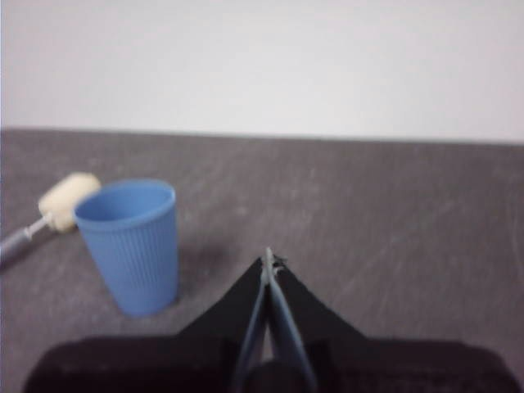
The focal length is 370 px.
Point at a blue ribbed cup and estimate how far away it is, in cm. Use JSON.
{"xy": [126, 223], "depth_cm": 27.9}
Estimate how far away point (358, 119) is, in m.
0.731
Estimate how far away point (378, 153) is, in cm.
67.0
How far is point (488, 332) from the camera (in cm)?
30.4
